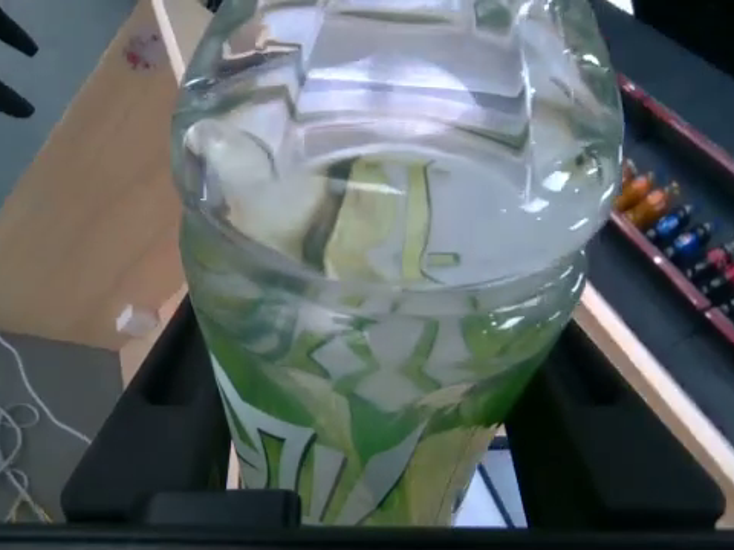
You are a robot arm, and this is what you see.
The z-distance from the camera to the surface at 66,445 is one hundred eighteen centimetres.
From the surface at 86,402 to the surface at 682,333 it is two hundred six centimetres.
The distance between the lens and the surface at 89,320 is one hundred thirty-three centimetres.
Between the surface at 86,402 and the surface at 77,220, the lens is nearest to the surface at 77,220.
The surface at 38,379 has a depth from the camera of one hundred twenty-five centimetres.
